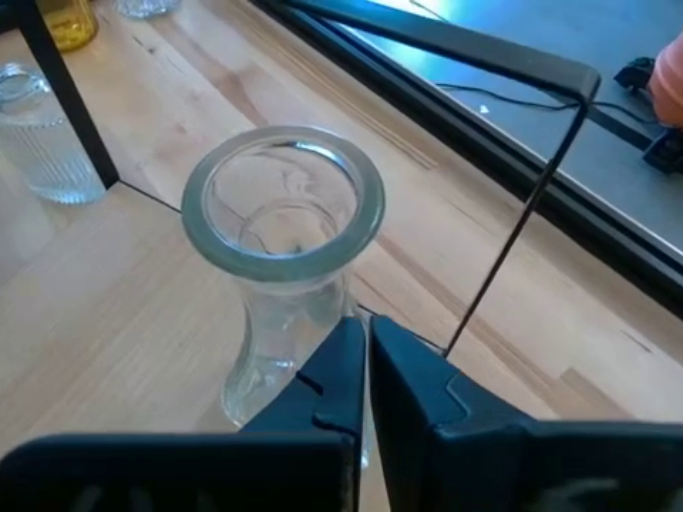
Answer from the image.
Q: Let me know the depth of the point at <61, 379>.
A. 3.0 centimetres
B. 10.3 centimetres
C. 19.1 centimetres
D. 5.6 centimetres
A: C
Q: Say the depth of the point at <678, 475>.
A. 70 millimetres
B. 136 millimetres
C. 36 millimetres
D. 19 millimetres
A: C
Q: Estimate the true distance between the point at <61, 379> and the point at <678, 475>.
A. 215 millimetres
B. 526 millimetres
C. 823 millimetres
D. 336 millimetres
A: A
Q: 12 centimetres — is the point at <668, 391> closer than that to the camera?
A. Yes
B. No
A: B
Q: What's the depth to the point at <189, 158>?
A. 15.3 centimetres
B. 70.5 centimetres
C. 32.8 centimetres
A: C
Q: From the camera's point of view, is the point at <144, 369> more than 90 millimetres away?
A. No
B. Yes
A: B
